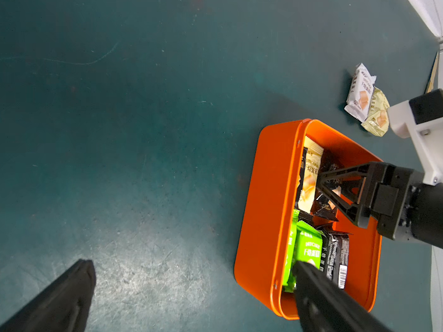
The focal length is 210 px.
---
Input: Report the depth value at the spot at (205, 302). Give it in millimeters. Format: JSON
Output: {"result_mm": 220}
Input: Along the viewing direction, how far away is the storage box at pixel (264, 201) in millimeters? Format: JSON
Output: {"result_mm": 227}
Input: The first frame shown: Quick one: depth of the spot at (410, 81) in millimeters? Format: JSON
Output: {"result_mm": 517}
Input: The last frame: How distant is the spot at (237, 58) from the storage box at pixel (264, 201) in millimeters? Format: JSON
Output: {"result_mm": 149}
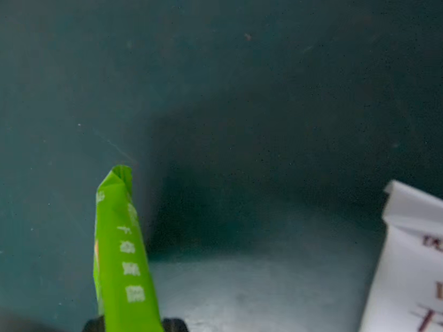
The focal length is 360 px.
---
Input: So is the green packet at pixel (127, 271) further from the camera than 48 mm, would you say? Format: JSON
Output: {"result": true}
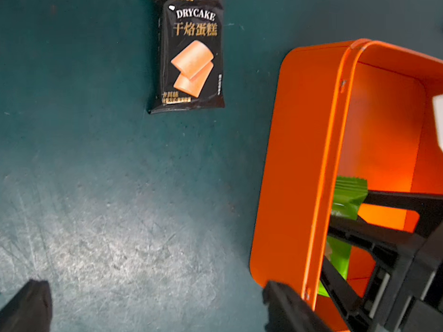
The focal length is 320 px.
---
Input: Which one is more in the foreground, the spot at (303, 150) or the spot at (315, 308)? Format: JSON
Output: {"result": "spot at (303, 150)"}
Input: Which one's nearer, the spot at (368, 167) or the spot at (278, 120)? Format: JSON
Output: {"result": "spot at (278, 120)"}
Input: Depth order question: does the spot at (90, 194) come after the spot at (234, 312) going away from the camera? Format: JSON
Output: {"result": false}
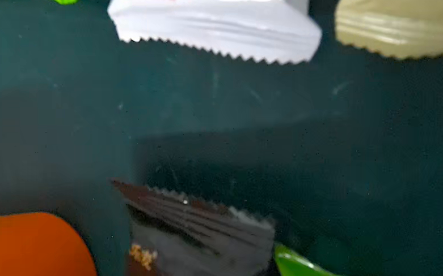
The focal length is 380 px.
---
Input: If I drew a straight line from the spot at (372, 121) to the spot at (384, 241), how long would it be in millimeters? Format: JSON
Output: {"result_mm": 27}
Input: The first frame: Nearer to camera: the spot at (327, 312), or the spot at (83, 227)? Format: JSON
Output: {"result": "spot at (327, 312)"}
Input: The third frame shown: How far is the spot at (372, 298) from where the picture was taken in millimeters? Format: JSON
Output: {"result_mm": 216}
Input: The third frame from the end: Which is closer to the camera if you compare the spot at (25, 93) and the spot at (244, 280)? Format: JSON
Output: {"result": "spot at (244, 280)"}
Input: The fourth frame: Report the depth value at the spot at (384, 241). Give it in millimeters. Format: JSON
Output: {"result_mm": 94}
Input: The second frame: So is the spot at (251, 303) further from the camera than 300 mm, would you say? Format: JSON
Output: {"result": false}
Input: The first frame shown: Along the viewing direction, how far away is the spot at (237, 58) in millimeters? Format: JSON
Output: {"result_mm": 238}
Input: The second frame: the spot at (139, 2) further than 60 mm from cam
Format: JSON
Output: {"result": true}
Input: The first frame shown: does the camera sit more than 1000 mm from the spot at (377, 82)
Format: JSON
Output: {"result": false}
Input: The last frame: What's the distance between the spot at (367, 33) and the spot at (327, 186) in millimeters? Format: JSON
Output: {"result_mm": 35}
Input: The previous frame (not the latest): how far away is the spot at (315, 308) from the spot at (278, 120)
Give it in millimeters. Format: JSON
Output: {"result_mm": 139}
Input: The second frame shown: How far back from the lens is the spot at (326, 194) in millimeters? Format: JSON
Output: {"result_mm": 131}
